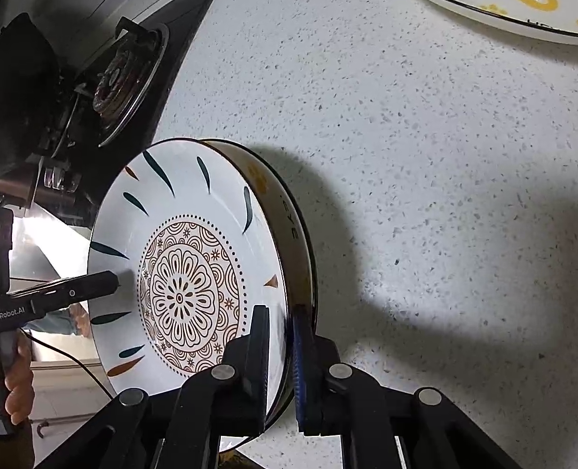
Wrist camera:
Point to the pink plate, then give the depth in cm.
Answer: The camera can't see the pink plate from here.
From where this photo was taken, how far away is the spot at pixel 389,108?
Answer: The spot at pixel 389,108 sits 13.9 cm from the camera.
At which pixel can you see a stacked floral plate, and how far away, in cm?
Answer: 186,280, 16.8 cm
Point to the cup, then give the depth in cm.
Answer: No cup in view, so I can't say.
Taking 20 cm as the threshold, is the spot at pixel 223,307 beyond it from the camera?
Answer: no
